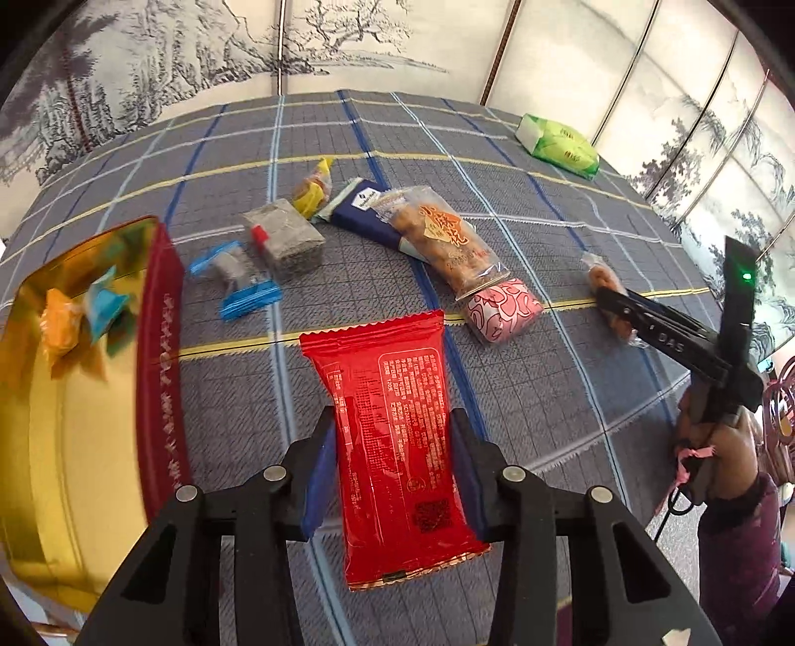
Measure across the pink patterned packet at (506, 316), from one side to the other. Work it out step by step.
Actual size ≈ 3.6 cm
Opposite edges: (485, 288), (519, 333)
Size in pixels = √((519 - 485)² + (333 - 288)²) = 56 px
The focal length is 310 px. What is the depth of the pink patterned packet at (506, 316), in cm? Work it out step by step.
Distance = focal length · actual size / size in pixels = 310 · 3.6 / 56 = 19.9 cm
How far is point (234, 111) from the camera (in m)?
0.344
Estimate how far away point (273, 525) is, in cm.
5.8
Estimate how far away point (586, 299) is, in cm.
24.3
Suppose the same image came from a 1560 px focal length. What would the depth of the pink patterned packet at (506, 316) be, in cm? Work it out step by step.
Distance = focal length · actual size / size in pixels = 1560 · 3.6 / 56 = 100.3 cm
